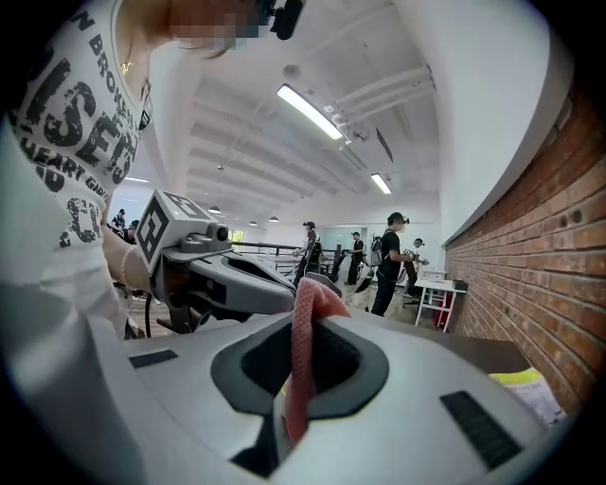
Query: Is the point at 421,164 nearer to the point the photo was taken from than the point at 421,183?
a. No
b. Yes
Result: b
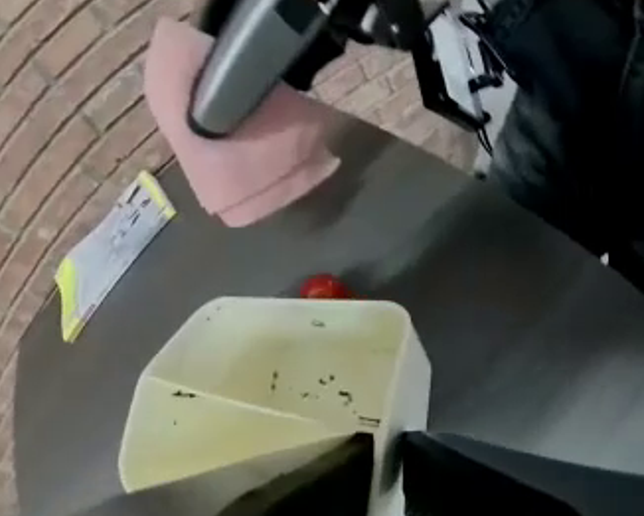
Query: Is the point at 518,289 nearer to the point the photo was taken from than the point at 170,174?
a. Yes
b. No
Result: a
